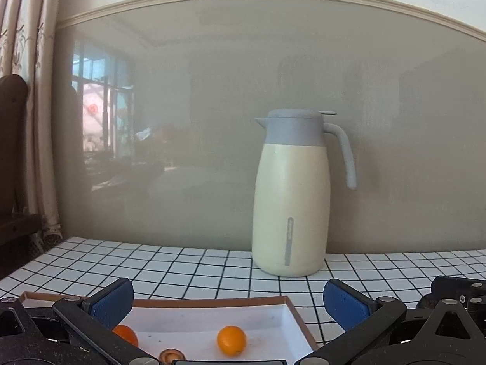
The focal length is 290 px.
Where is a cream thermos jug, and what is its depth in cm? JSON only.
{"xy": [293, 188], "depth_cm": 44.4}
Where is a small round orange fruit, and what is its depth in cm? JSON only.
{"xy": [230, 337], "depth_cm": 28.4}
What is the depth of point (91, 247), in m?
0.579
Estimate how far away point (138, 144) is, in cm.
60.5
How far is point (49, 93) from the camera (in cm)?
57.0
